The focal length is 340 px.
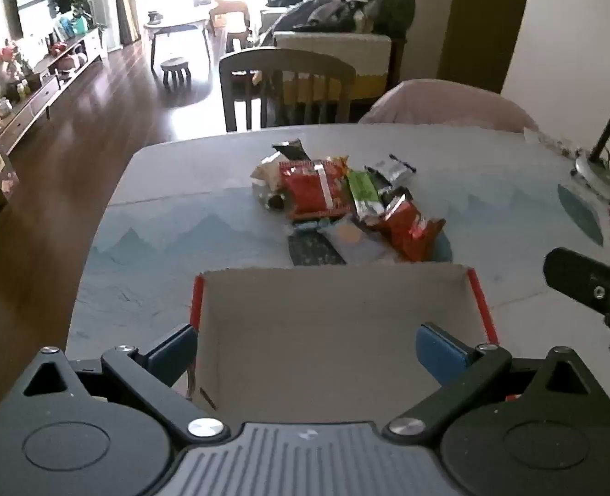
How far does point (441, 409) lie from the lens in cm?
6.6

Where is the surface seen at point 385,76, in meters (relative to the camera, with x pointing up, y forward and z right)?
(1.099, 1.980, 0.517)

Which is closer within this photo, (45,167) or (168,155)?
(168,155)

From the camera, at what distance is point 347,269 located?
0.331 metres

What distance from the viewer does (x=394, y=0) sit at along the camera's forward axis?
1.664 meters

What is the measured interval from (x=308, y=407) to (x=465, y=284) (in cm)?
21.3

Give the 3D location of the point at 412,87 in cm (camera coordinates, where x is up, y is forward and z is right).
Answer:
(45.8, 87.7, 30.8)

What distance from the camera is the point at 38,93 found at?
1991 millimetres

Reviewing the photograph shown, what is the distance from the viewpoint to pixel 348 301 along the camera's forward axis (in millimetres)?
369

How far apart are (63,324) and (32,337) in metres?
0.181

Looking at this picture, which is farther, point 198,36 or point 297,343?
point 198,36

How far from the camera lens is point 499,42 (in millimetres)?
1877

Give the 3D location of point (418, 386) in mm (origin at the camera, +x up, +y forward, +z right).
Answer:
(-159, 357, 129)

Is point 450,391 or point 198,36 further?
point 198,36

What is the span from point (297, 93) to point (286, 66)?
3.487 ft

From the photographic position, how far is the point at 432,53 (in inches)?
78.16

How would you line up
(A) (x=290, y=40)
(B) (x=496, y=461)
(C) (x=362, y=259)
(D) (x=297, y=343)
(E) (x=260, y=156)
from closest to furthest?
1. (B) (x=496, y=461)
2. (D) (x=297, y=343)
3. (C) (x=362, y=259)
4. (E) (x=260, y=156)
5. (A) (x=290, y=40)

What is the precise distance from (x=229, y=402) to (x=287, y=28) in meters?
2.173

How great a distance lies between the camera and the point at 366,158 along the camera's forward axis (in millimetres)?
637

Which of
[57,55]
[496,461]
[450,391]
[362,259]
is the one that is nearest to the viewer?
[496,461]

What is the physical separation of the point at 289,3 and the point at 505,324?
3.570 metres

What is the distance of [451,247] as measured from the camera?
0.499 metres

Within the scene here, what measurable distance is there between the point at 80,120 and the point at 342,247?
2862mm
